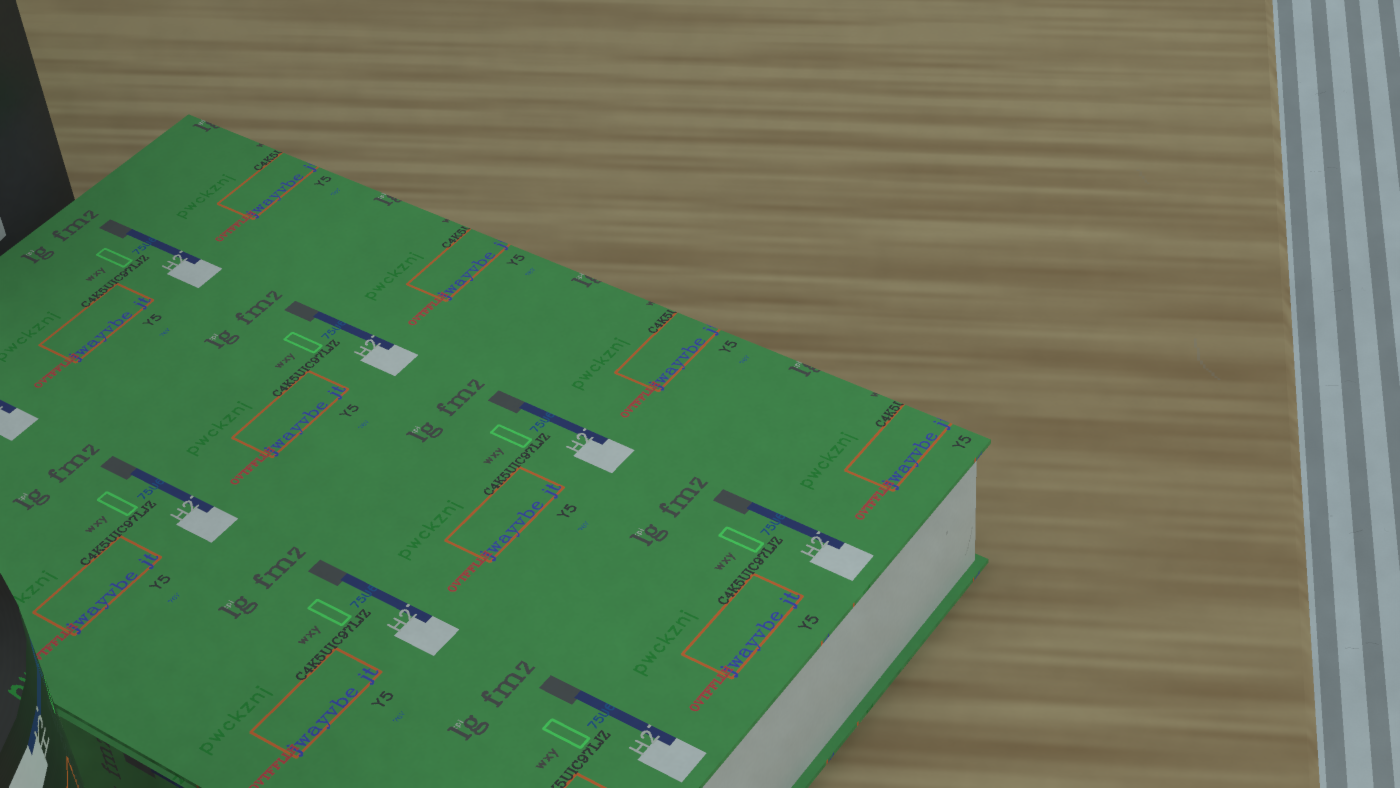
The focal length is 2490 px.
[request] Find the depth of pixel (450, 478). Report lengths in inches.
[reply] 17.4 inches
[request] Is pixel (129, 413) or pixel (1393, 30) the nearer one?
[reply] pixel (129, 413)
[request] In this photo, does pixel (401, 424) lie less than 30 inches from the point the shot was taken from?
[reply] yes
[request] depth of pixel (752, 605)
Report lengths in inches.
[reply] 16.3 inches
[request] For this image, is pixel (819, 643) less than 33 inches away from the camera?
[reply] yes
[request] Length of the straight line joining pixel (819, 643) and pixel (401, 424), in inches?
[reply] 3.7 inches
